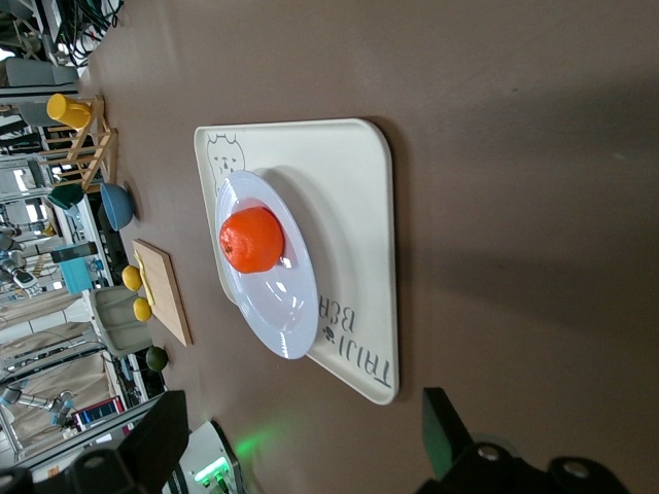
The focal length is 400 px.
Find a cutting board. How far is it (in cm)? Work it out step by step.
Pixel: (168, 306)
Opposite edges: (149, 244), (176, 337)
Span in the image = √((176 − 149)² + (337 − 244)²) = 97 px
Physical span ≈ 25.4 cm
Depth = focal length × physical span ÷ span in the image = 400 × 25.4 ÷ 97 = 104.7 cm
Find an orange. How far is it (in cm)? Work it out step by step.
Pixel: (250, 236)
Opposite edges: (244, 210), (258, 270)
Span in the image = √((258 − 244)² + (270 − 210)²) = 62 px
Physical span ≈ 6.8 cm
Depth = focal length × physical span ÷ span in the image = 400 × 6.8 ÷ 62 = 43.9 cm
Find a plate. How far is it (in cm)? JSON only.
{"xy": [278, 297], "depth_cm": 50.6}
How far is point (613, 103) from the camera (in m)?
0.183
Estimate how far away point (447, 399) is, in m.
0.135
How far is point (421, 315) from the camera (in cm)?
32.2
